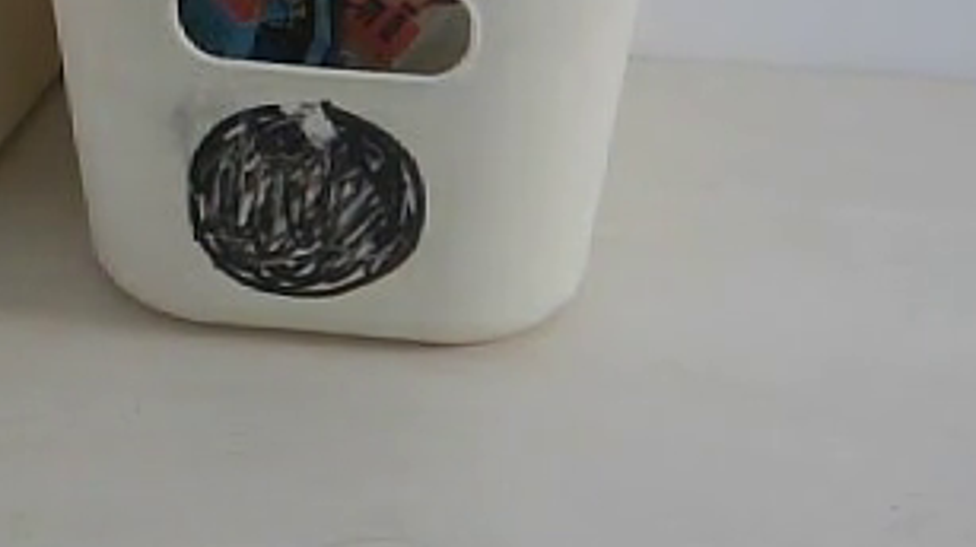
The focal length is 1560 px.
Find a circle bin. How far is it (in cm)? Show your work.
Position in the image: (494, 144)
Edges: (58, 17), (634, 17)
Size in pixels = 634 − 58 = 576 px
Actual size ≈ 15.6 cm
Depth = focal length × actual size ÷ size in pixels = 1560 × 15.6 ÷ 576 = 42.2 cm
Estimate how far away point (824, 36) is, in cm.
65.0
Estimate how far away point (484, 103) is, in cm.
41.9
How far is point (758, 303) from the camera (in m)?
0.51
